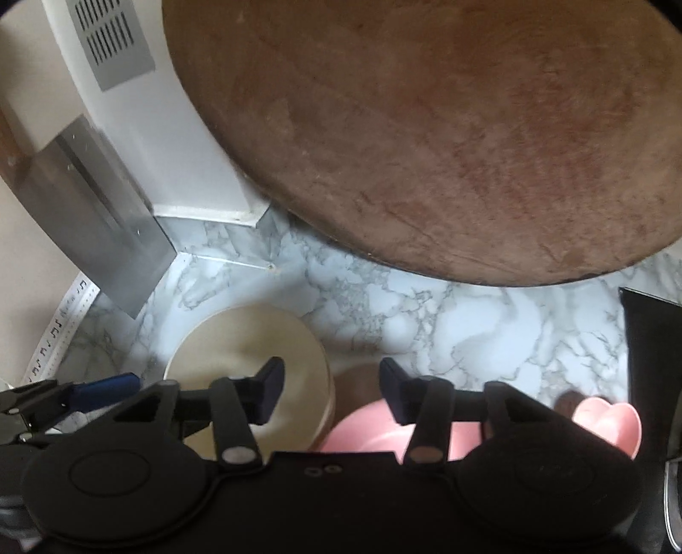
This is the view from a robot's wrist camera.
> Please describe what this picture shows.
The picture shows a marble-patterned kitchen surface holding a large round brown board, a cream round object, pink dishes and a wide metal blade, with a black gripper in the foreground.
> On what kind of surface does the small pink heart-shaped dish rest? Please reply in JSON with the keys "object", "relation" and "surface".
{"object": "small pink heart-shaped dish", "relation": "on", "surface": "marble-patterned countertop"}
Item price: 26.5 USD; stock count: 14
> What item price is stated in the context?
The stated item price is 26.5 USD.
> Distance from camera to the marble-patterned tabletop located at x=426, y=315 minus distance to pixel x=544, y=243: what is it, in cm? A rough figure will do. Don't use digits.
six centimetres
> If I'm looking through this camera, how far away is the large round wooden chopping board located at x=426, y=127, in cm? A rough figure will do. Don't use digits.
fifteen centimetres
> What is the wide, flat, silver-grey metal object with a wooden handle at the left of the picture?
A cleaver-like metal blade
